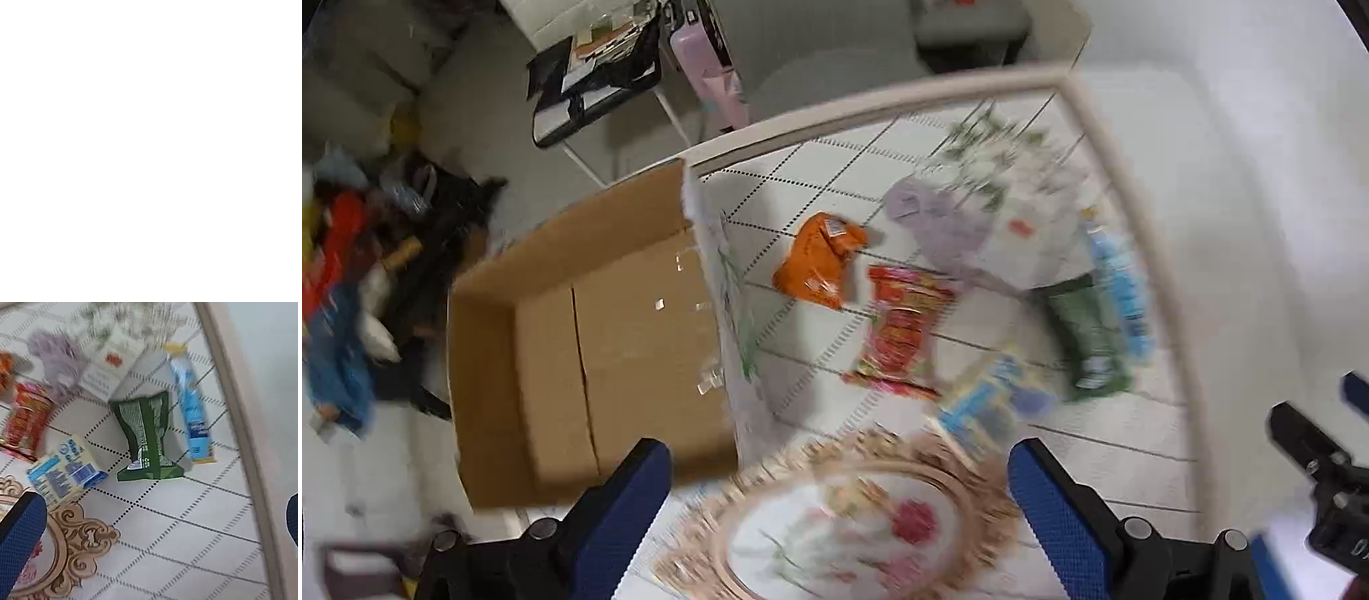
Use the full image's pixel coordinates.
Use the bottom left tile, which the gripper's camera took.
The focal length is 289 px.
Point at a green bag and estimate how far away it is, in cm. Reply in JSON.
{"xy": [146, 438], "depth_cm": 34.4}
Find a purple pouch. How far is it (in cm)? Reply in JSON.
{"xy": [57, 354], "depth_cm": 42.5}
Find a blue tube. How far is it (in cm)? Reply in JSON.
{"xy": [191, 405], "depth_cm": 39.0}
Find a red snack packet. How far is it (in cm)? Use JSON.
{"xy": [26, 424], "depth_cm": 37.0}
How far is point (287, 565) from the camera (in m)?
0.347
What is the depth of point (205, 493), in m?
0.375
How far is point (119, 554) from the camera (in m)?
0.353
